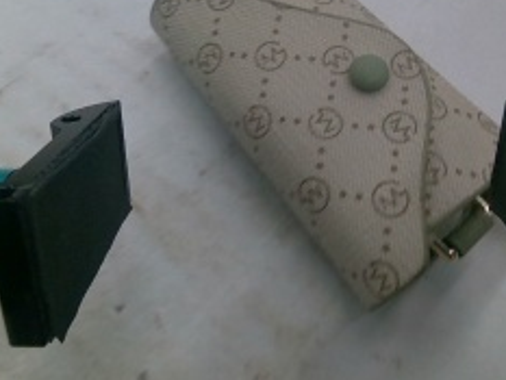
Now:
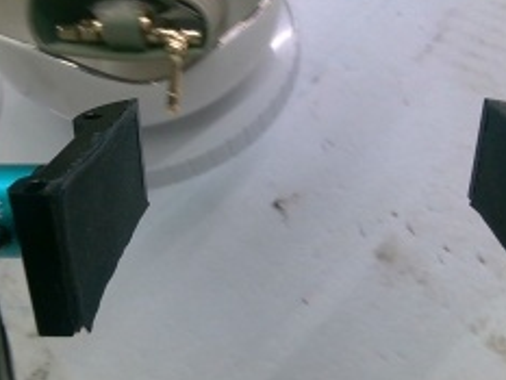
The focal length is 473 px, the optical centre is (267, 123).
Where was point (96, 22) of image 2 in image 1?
out of view
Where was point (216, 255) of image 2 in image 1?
out of view
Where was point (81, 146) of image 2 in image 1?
on the gripper
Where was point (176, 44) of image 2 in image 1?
out of view
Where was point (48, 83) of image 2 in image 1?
out of view
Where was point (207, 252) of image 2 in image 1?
out of view
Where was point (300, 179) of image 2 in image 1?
out of view
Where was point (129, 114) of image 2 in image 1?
on the gripper
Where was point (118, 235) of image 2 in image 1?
on the gripper
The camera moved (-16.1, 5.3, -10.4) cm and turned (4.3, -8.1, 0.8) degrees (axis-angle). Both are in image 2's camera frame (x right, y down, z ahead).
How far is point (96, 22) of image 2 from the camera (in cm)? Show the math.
Same point in image 1: out of view, so can't triangulate
Estimated depth ≈ 16.0 cm
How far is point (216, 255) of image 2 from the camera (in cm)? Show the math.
Same point in image 1: out of view, so can't triangulate
Estimated depth ≈ 20.4 cm
